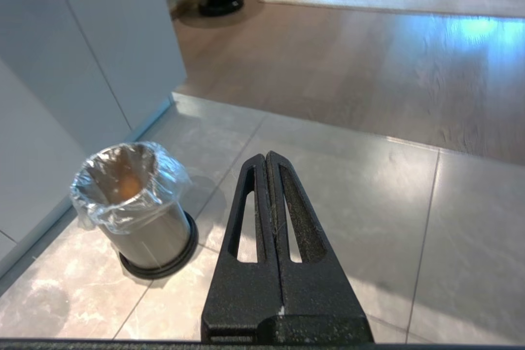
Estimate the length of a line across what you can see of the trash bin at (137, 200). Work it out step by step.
Real span ≈ 35.8 cm
Edges: (93, 155), (191, 255)
Span in the image = √((191 − 93)² + (255 − 155)²) = 140 px
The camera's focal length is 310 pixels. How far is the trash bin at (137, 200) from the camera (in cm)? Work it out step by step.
Depth = focal length × real span ÷ span in the image = 310 × 35.8 ÷ 140 = 79.3 cm
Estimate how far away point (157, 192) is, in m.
0.65
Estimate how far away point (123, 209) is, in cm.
61.2
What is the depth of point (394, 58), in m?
1.31
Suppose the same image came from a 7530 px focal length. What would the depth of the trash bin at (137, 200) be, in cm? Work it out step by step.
Depth = focal length × real span ÷ span in the image = 7530 × 35.8 ÷ 140 = 1925.5 cm
